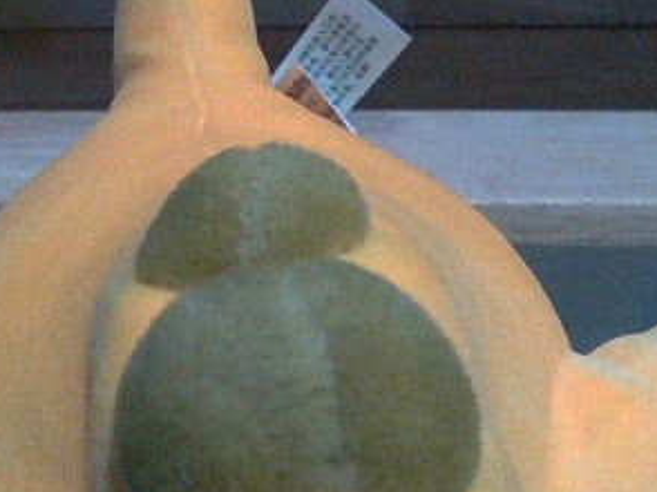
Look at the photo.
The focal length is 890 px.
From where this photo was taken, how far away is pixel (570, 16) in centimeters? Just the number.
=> 57.0
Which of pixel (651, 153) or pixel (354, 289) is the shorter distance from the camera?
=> pixel (354, 289)
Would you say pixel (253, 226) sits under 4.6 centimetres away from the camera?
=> Nope
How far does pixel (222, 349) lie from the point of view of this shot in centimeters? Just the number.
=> 6.3
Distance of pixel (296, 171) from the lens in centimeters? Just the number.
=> 7.7
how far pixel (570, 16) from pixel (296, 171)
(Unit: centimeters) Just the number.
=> 52.9
